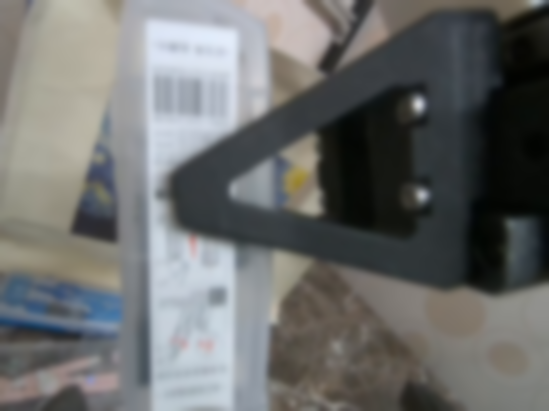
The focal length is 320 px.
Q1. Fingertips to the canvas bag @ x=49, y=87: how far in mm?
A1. 238 millimeters

